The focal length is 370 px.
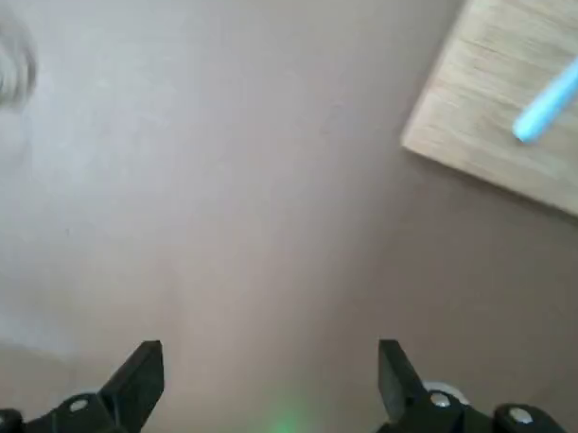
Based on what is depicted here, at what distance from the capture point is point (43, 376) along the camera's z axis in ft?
1.858

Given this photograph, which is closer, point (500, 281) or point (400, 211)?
point (400, 211)

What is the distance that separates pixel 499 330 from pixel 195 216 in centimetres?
41.5

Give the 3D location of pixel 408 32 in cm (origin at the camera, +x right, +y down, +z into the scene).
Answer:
(11.3, -17.4, 34.2)

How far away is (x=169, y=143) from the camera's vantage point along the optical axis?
40.3 cm

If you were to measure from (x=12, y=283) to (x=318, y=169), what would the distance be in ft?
1.447

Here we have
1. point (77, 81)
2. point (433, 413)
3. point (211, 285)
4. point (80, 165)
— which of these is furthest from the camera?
point (211, 285)

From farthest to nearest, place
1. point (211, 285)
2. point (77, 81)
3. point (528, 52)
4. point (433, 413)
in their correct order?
point (211, 285) → point (77, 81) → point (528, 52) → point (433, 413)

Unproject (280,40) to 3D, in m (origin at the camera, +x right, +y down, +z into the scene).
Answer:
(-0.008, -0.171, 0.353)

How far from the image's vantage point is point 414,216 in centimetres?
41.6

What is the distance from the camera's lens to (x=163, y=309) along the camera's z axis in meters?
0.496

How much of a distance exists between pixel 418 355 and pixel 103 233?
442 mm

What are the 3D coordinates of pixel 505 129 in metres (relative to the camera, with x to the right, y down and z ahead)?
(0.215, -0.087, 0.357)

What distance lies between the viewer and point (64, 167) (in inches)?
16.71

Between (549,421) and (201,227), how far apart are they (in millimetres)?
394

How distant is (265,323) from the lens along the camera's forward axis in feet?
1.620

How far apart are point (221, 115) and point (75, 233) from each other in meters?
0.245

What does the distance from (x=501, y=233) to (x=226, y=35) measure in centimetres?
36.9

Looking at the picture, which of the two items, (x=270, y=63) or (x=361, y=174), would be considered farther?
(x=361, y=174)

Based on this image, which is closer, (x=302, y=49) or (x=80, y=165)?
(x=302, y=49)

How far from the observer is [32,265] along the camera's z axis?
483 millimetres

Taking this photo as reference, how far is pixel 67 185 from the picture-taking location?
1.421 feet

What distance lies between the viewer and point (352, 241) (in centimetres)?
43.5
